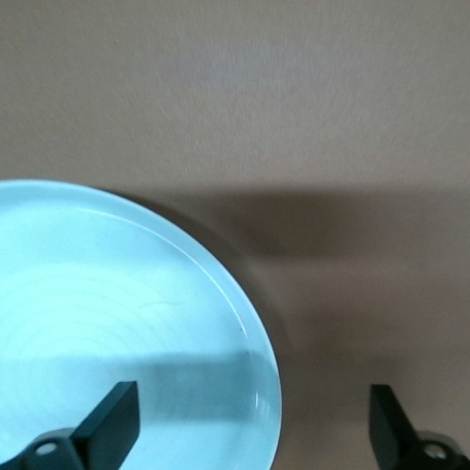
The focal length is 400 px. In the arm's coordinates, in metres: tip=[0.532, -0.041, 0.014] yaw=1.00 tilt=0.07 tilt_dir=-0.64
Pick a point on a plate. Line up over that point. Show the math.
Plate: pixel (83, 293)
Where the gripper would land: (259, 383)
Offset right in the image ~ -0.073 m
Offset up in the image ~ 0.041 m
Image right, in the arm's axes = (cos(yaw), sin(yaw)) = (cos(1.00), sin(1.00)) = (0.540, 0.841)
Image up, in the arm's axes = (-sin(yaw), cos(yaw)) = (-0.841, 0.540)
Move = offset right * image right + offset up * image up = -0.073 * (0.540, 0.841) + 0.041 * (-0.841, 0.540) = (-0.074, -0.039) m
Goal = tip + move = (0.532, -0.041) + (-0.074, -0.039) = (0.458, -0.080) m
Distance to move = sqrt((-0.074)**2 + (-0.039)**2) = 0.084 m
Lined up to begin with (within 0.02 m)? 0.084 >= 0.02, so no
